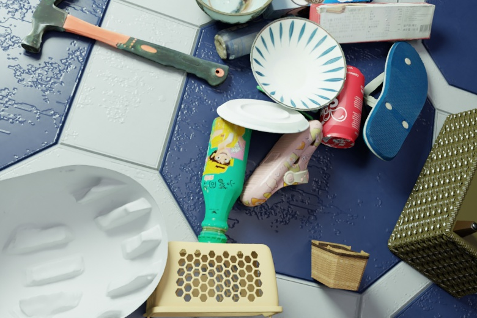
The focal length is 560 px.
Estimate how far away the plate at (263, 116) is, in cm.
94.2
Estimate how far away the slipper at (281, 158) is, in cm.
95.6
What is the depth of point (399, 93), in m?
1.052
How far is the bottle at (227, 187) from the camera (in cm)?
91.5
